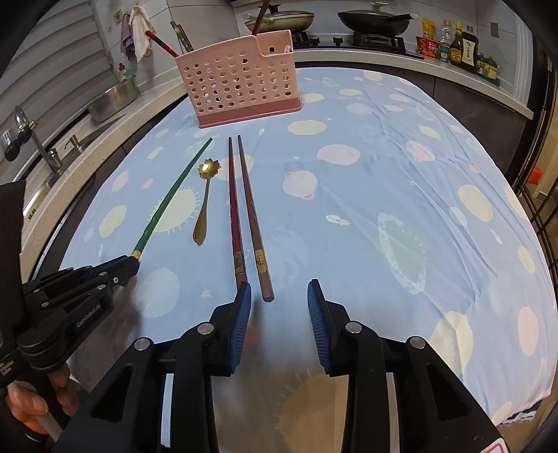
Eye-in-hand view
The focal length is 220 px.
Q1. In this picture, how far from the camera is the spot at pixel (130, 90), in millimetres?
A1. It's roughly 575 millimetres from the lens.

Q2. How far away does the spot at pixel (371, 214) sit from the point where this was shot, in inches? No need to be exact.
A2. About 7 inches from the camera.

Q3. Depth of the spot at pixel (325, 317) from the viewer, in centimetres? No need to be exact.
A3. Maybe 9 centimetres.

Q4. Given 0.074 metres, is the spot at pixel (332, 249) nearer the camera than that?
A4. no

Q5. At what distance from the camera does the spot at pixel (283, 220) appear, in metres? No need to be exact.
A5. 0.18 metres.

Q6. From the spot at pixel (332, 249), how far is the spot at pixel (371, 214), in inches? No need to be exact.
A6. My estimate is 2 inches.

